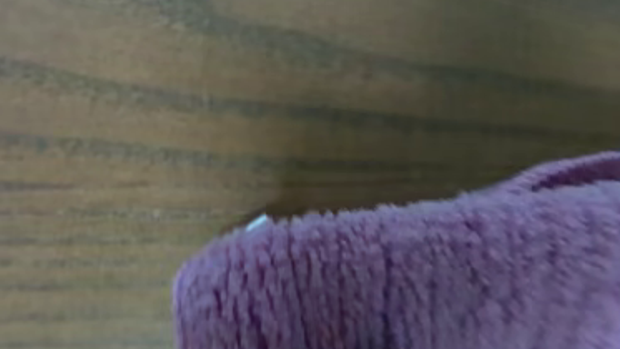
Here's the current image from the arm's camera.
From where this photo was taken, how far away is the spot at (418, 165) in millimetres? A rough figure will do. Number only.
134
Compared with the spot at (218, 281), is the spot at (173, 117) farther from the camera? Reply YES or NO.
YES
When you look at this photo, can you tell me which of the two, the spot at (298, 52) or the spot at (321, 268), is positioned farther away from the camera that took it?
spot at (298, 52)
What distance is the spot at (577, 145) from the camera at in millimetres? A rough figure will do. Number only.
131
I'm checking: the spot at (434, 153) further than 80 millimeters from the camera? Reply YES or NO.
YES
